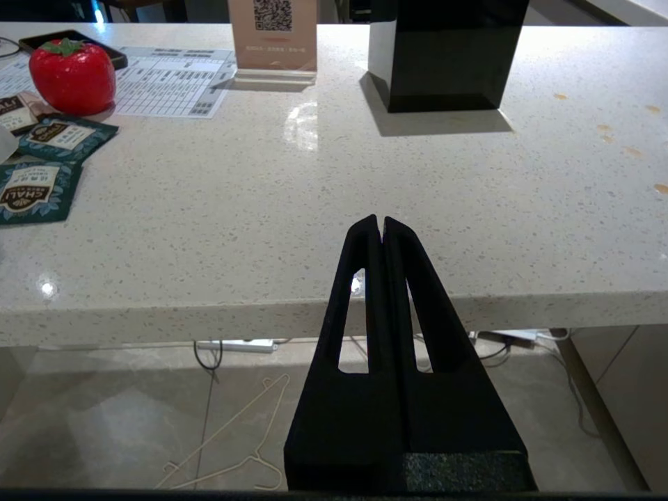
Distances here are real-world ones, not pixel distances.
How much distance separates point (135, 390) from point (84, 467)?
0.687 ft

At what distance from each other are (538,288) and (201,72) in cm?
50.4

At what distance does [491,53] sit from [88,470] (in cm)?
119.7

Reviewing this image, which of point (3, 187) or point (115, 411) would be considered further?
point (115, 411)

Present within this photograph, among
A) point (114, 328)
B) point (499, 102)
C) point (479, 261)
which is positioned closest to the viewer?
point (114, 328)

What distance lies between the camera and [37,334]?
1.036 ft

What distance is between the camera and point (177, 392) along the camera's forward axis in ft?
3.932

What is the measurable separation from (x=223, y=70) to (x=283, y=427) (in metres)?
0.857

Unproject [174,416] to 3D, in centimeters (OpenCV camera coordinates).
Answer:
(-41.1, 42.7, 115.2)

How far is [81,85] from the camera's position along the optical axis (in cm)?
47.1

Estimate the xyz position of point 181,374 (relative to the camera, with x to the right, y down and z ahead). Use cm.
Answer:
(-41.9, 34.2, 123.5)

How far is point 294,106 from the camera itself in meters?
0.529

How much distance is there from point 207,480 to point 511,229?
96.7cm

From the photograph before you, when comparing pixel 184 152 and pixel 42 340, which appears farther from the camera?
pixel 184 152

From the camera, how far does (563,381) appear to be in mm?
1225

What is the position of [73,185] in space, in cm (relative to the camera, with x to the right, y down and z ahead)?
(-22.9, -5.7, 39.8)

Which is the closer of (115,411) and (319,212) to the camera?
(319,212)

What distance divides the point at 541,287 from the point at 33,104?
54.6cm

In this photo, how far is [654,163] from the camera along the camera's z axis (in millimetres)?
447

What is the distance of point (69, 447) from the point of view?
1097 mm

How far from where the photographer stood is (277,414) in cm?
115.1

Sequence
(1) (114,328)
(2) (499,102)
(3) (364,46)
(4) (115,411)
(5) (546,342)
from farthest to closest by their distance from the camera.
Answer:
(5) (546,342), (4) (115,411), (3) (364,46), (2) (499,102), (1) (114,328)

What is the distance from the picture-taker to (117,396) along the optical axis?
1194mm
